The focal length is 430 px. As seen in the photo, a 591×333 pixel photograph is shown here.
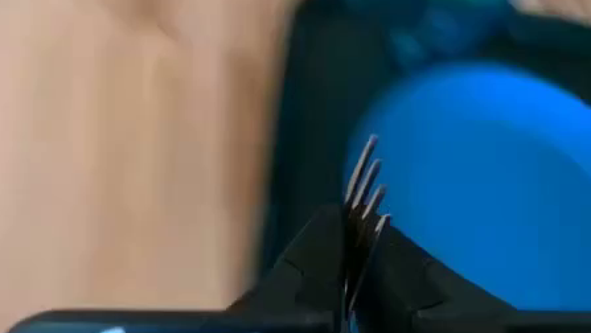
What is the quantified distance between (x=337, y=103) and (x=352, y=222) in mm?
239

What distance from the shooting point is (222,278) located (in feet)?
0.859

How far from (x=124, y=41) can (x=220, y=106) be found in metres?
0.093

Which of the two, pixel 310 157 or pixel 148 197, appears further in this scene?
pixel 310 157

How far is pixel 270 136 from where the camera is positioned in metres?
0.308

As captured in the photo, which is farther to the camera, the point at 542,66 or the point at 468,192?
the point at 542,66

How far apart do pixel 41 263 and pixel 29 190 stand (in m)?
0.048

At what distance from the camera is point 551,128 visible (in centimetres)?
32.6

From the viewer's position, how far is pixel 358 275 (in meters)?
0.088

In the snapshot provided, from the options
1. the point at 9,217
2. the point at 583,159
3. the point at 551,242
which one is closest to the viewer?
the point at 9,217

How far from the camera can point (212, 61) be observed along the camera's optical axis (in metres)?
0.330

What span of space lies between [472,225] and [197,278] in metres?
0.186

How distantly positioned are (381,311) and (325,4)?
13.32 inches

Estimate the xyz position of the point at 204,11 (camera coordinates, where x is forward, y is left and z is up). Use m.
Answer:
(0.351, 0.075, 0.129)

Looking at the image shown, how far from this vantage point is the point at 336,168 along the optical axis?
301 mm

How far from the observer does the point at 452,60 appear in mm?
350

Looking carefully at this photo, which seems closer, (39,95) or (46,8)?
(39,95)

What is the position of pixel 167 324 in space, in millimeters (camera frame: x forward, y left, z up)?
(36, 10, -13)

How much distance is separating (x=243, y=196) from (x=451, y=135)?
160mm

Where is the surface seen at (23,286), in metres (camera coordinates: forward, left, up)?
(0.245, 0.153, -0.067)

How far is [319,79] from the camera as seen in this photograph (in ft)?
1.088

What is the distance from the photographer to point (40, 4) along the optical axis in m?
0.331

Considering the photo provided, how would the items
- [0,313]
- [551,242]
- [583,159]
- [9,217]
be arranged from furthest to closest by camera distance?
[583,159] > [551,242] > [9,217] > [0,313]
